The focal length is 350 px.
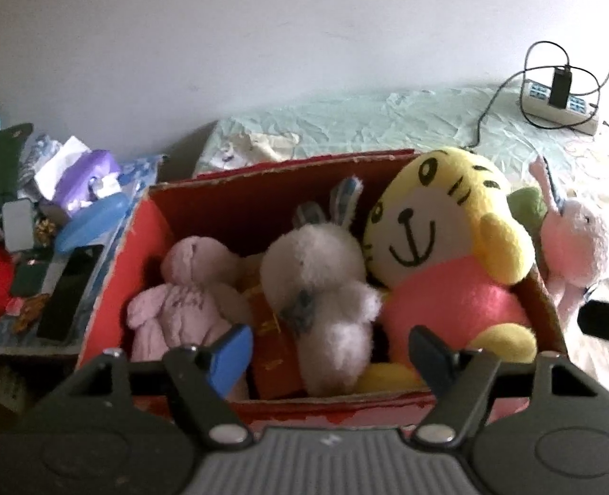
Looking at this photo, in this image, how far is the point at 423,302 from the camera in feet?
0.645

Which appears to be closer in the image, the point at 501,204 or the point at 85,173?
the point at 501,204

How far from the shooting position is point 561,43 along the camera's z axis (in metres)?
0.497

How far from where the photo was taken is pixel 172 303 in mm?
245

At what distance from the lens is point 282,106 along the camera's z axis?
0.638 meters

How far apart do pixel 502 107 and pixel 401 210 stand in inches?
18.88

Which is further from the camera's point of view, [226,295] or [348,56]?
[348,56]

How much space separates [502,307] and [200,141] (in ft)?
2.175

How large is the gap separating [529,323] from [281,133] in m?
0.489

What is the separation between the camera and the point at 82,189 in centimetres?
51.1

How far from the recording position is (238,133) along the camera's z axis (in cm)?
59.0

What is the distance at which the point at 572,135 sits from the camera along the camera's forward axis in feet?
1.506

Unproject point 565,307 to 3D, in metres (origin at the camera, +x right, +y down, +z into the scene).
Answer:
(0.216, 0.051, 0.235)

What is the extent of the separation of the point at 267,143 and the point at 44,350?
0.456 metres

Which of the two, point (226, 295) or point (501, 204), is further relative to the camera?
point (226, 295)

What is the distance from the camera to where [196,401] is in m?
0.072

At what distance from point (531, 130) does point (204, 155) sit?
0.550 m

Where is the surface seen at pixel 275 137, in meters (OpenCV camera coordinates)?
(-0.049, -0.179, 0.561)

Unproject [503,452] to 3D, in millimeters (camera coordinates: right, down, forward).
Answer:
(35, 38, 49)

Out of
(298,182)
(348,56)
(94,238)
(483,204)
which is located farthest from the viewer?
(348,56)

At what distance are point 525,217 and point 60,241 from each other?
24.59 inches

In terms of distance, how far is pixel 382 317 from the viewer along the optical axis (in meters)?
0.221

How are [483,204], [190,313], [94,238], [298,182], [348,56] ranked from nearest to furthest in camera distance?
[483,204]
[190,313]
[298,182]
[94,238]
[348,56]
